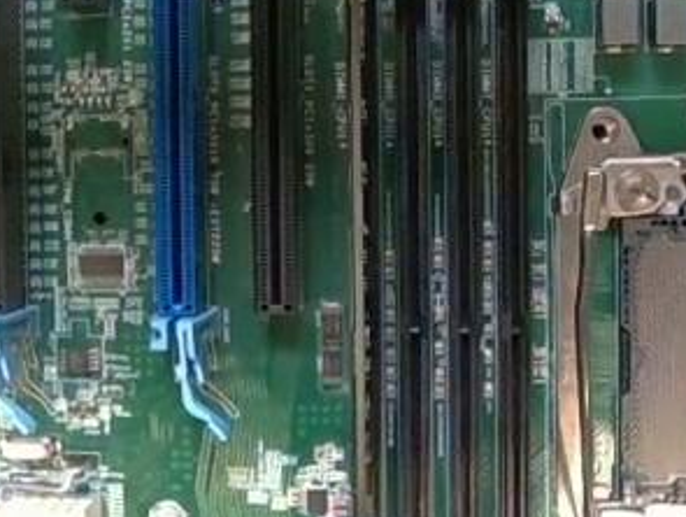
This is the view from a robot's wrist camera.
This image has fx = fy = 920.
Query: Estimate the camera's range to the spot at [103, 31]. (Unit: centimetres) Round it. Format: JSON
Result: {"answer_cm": 20}
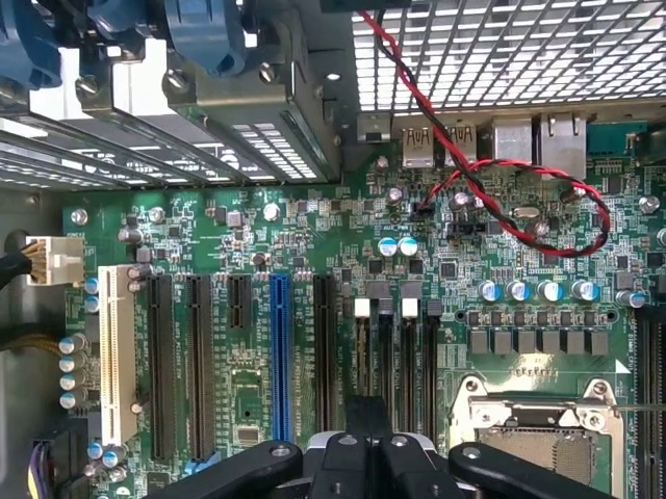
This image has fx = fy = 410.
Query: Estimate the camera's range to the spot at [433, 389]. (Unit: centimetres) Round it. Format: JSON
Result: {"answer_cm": 19}
